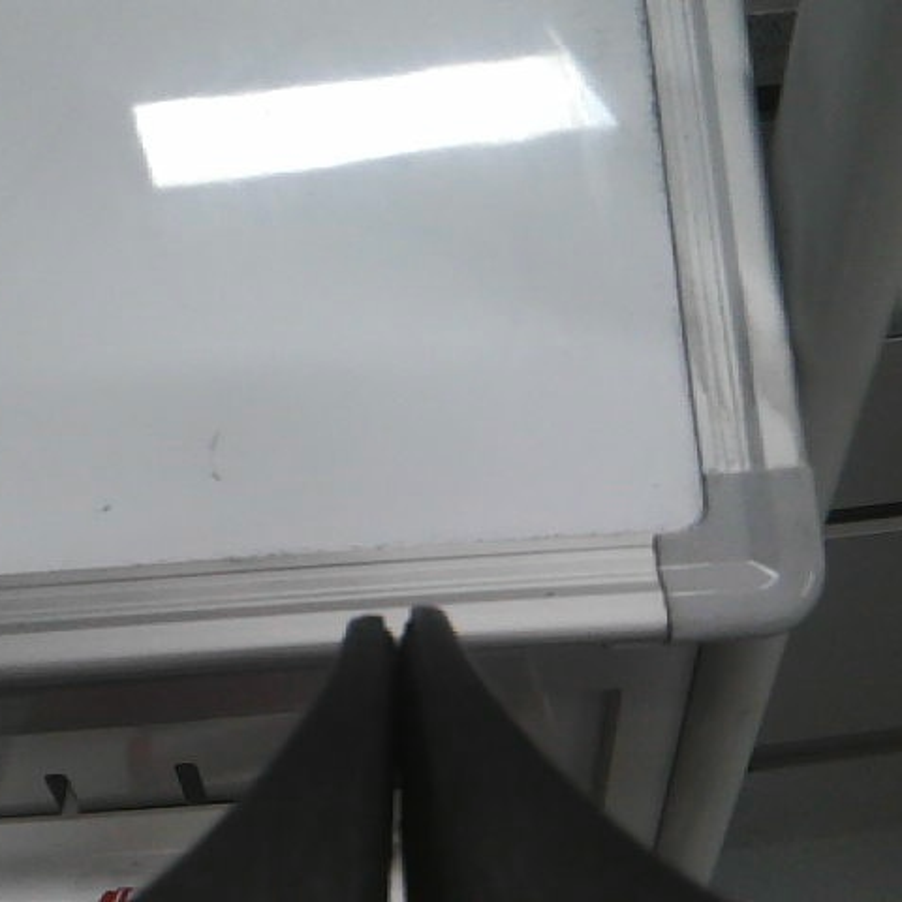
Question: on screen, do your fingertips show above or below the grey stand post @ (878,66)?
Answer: Below

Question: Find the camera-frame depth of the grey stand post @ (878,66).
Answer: About 6.0 inches

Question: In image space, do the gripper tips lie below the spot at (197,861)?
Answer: No

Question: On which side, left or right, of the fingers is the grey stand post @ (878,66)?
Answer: Right

